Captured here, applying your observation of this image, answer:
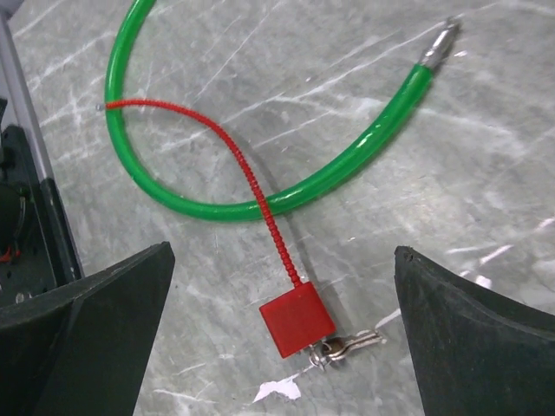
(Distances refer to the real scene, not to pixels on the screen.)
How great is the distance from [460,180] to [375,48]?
0.329 ft

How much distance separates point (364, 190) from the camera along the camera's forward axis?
222 mm

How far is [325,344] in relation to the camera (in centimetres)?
21.1

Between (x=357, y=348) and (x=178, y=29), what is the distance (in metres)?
0.286

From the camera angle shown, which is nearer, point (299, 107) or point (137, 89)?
point (299, 107)

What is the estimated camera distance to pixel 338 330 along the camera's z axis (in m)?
0.216

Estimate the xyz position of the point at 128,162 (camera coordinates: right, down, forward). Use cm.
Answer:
(-11.9, -3.7, 30.8)

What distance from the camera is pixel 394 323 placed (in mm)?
202

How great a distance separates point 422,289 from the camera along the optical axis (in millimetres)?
113

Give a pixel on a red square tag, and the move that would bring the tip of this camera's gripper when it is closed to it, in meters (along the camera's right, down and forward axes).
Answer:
(296, 318), offset (0.009, 0.042, 0.056)

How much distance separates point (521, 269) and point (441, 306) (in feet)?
0.365

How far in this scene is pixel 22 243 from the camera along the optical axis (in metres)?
0.352

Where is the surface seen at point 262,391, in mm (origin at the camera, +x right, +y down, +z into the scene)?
(-9, 113, 232)

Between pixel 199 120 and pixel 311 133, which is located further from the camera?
pixel 199 120

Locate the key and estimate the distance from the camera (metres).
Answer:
(348, 344), 0.210 metres

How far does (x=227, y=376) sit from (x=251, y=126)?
0.170 metres

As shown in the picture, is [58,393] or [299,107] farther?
[299,107]

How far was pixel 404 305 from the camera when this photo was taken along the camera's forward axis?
0.133 meters

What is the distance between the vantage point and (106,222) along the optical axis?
0.322 m
